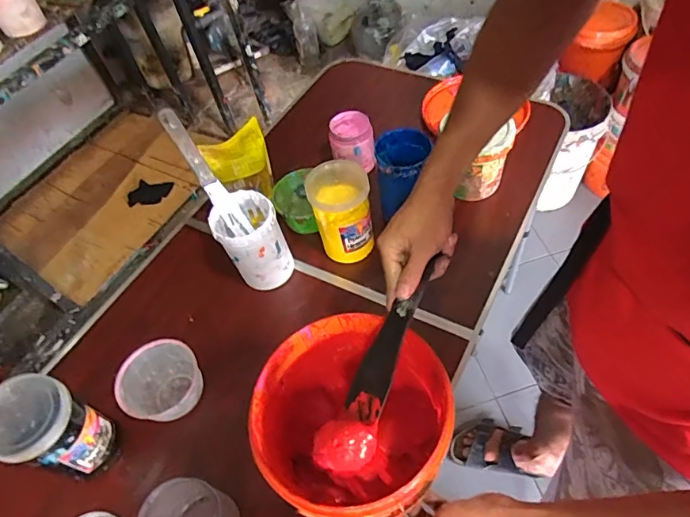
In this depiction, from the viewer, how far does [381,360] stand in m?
0.51

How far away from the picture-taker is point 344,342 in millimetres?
629

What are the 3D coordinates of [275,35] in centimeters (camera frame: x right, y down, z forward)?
(-32.4, -105.5, 228.3)

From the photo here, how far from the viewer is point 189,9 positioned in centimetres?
186.5

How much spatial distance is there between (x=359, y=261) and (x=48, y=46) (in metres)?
1.04

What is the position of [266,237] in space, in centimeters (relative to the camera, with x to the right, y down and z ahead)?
(-11.6, -3.1, 71.2)

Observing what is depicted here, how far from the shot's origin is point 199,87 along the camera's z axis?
212.6cm

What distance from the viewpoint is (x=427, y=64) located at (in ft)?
5.25

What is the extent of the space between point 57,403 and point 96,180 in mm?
1505

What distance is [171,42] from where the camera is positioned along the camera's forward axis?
76.68 inches

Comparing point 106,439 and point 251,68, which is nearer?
point 106,439

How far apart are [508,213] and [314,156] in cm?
47.7

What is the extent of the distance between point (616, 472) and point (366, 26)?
2.05 meters

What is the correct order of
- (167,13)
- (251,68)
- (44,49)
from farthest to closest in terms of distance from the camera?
1. (167,13)
2. (251,68)
3. (44,49)

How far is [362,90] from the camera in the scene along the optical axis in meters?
1.12

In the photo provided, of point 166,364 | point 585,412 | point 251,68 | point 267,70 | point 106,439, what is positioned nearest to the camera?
point 585,412

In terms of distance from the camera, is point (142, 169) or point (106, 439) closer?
point (106, 439)

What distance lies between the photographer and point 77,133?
2159 millimetres

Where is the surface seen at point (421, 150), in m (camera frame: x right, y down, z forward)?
(0.138, -0.192, 0.831)

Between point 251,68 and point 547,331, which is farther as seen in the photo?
point 251,68

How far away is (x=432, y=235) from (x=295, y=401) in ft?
1.00

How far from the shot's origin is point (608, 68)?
1503mm

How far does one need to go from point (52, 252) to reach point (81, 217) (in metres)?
0.17
